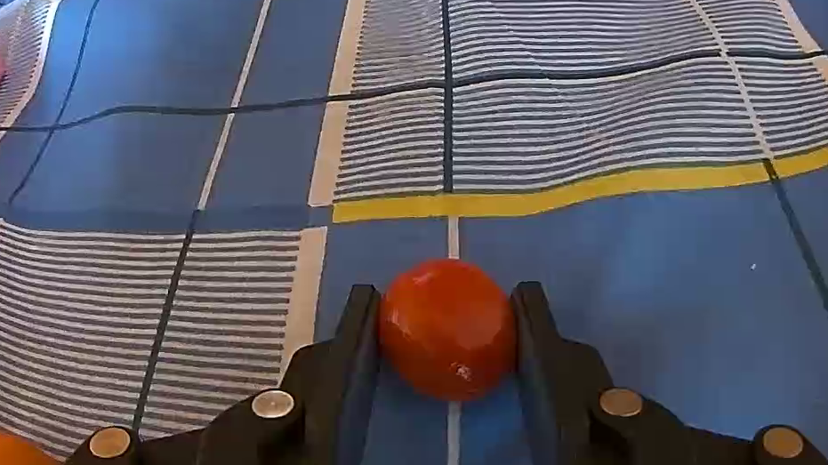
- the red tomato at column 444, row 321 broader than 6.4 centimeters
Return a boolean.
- False
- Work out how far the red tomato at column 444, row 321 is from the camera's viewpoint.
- It's 0.104 meters away.
